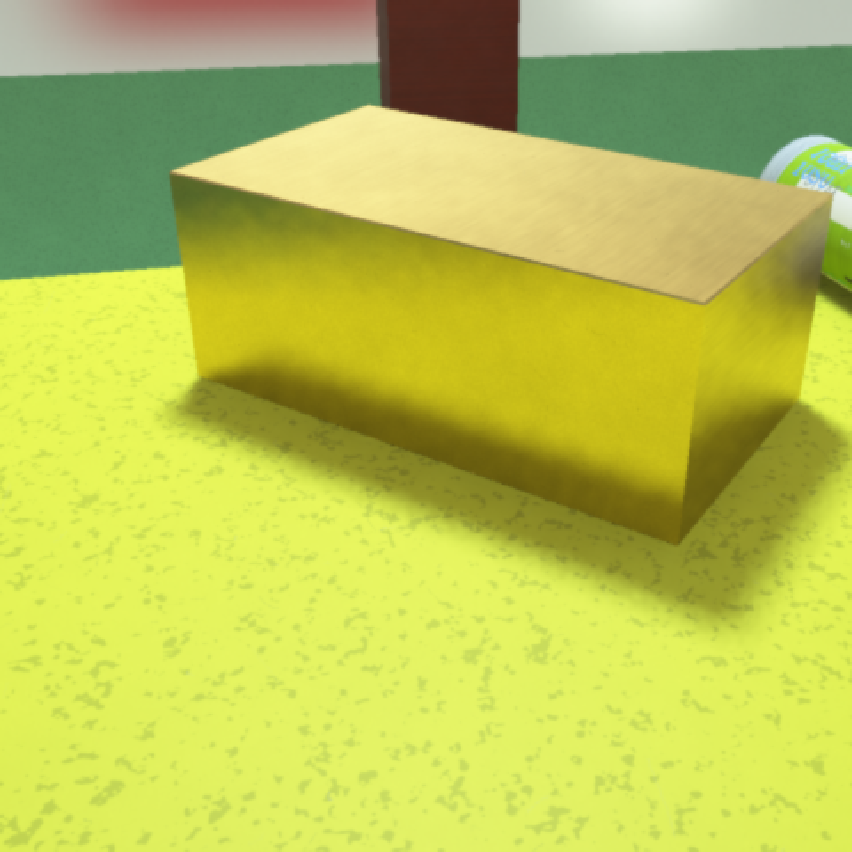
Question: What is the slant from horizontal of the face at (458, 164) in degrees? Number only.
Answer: 0

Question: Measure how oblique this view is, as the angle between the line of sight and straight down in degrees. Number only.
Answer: 60

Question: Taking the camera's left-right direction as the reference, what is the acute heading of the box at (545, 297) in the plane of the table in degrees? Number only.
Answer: 36

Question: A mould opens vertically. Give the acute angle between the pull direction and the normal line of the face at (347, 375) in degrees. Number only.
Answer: 90

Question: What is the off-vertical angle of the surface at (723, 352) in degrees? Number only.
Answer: 0

